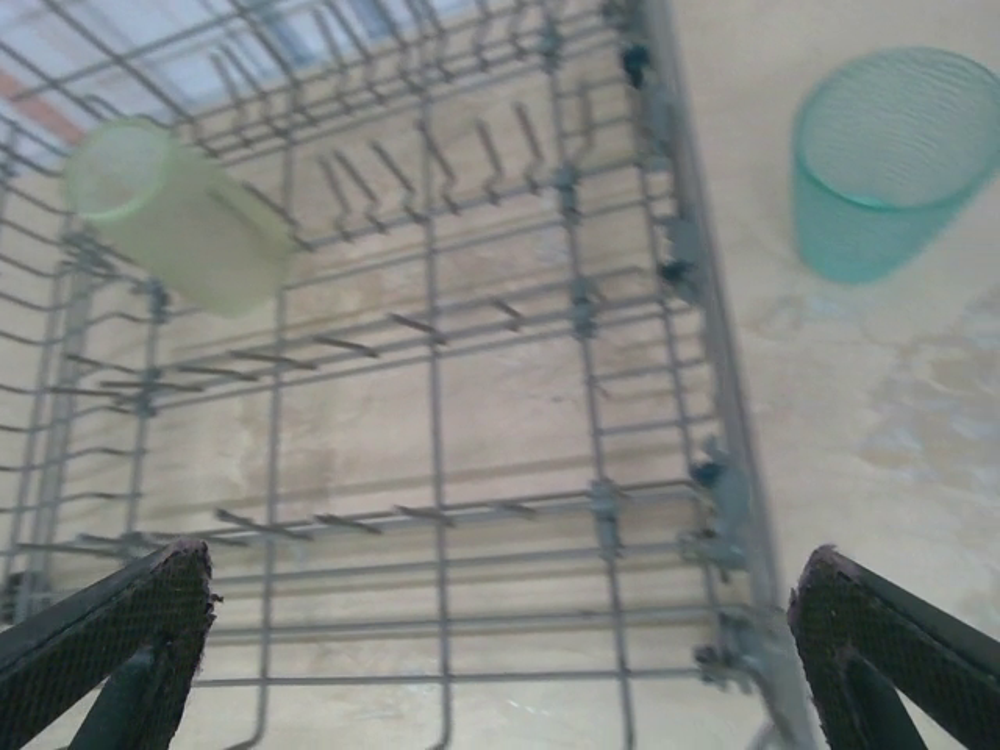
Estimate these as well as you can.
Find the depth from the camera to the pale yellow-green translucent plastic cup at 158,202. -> Roughly 12.2 in
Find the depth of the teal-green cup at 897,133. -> Roughly 11.0 in
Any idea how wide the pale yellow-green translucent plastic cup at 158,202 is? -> Roughly 2.8 in
